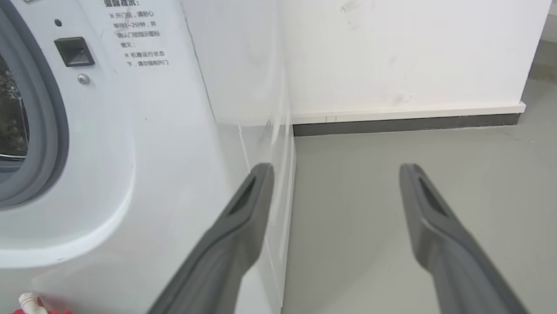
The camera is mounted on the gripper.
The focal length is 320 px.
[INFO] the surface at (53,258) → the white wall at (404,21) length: 79cm
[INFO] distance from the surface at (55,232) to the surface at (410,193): 45cm
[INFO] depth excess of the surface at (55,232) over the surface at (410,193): 33cm
